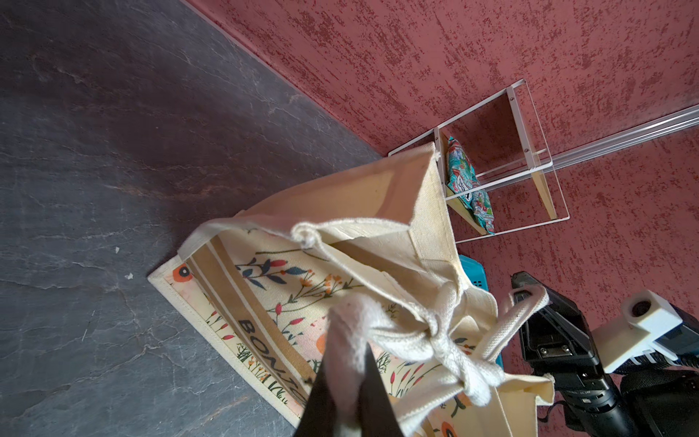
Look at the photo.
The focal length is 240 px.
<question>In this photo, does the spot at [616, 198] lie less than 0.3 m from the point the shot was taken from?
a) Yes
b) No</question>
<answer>b)</answer>
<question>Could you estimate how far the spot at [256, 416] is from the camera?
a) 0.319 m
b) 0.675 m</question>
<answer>a)</answer>
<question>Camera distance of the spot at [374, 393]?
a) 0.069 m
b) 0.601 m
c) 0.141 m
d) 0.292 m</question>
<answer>a)</answer>
